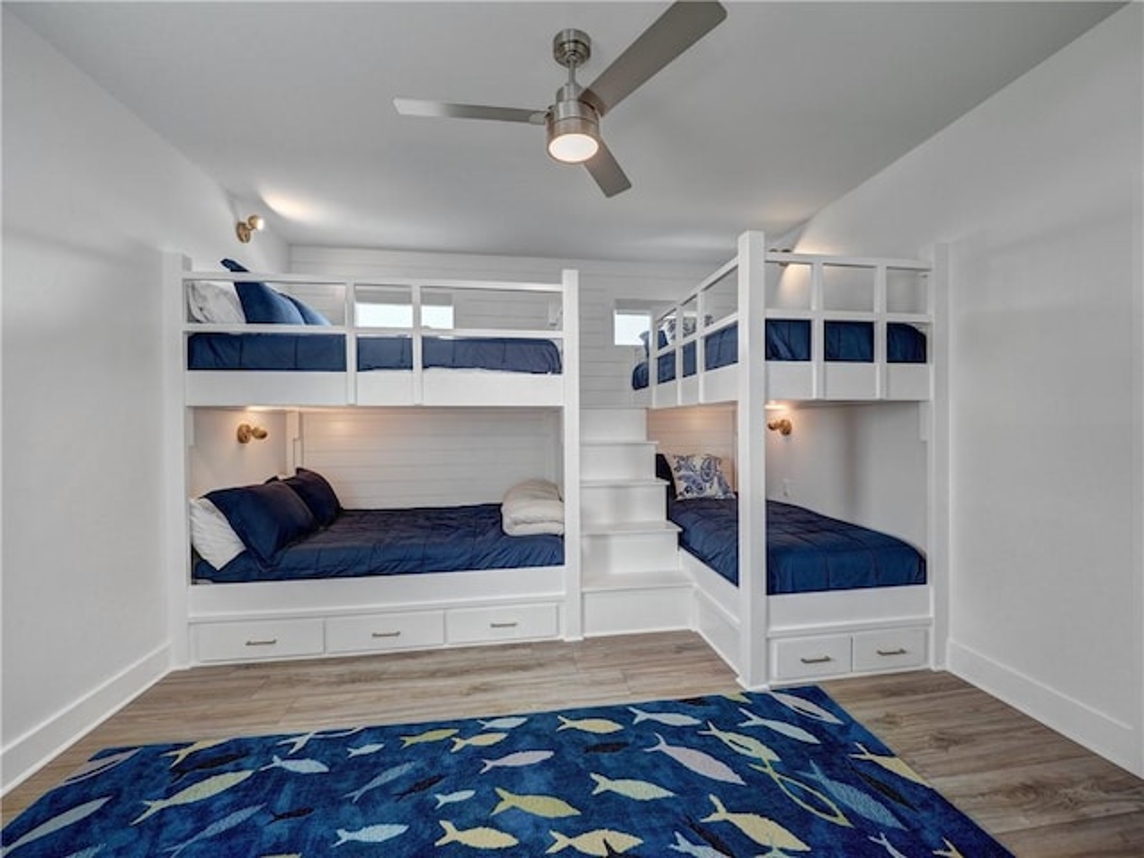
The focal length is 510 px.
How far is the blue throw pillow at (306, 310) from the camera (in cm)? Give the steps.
Edges: (282, 294), (328, 325)
True size ≈ 33.0 cm
Size in pixels = sqrt((328 - 282)^2 + (325 - 294)^2) = 55 px
Distance from the camera = focal length * true size / size in pixels = 510 * 33.0 / 55 = 306.0 cm
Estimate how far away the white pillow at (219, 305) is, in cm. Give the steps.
Edges: (186, 302), (240, 303)
True size ≈ 27.2 cm
Size in pixels = sqrt((240 - 186)^2 + (303 - 302)^2) = 54 px
Distance from the camera = focal length * true size / size in pixels = 510 * 27.2 / 54 = 256.9 cm
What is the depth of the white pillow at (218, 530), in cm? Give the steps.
Edges: (189, 500), (230, 562)
True size ≈ 38.0 cm
Size in pixels = sqrt((230 - 189)^2 + (562 - 500)^2) = 74 px
Distance from the camera = focal length * true size / size in pixels = 510 * 38.0 / 74 = 261.9 cm
